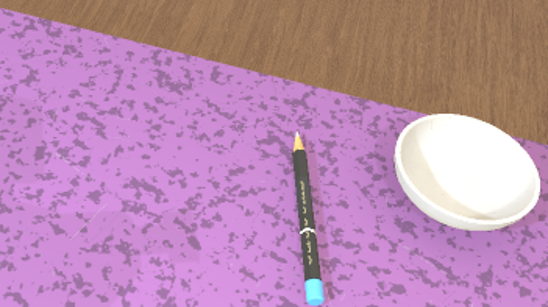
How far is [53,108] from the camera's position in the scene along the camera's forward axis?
0.511 meters

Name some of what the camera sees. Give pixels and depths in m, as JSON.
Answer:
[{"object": "pencil", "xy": [306, 225], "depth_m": 0.468}, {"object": "bowl", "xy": [466, 172], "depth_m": 0.533}]

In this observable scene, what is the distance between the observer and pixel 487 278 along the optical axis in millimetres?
478

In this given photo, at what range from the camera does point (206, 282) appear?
0.437m

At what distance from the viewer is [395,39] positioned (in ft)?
7.181

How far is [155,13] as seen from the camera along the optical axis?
2.089 m

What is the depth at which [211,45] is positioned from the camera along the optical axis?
203.4 centimetres

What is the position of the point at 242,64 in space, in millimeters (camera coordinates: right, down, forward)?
(-87, -244, 2003)

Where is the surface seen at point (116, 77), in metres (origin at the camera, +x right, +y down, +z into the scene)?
(-0.119, -0.058, 0.543)

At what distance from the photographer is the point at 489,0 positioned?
7.880 feet

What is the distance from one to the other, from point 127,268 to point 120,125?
12.1 cm

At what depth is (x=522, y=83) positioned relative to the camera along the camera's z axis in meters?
2.148
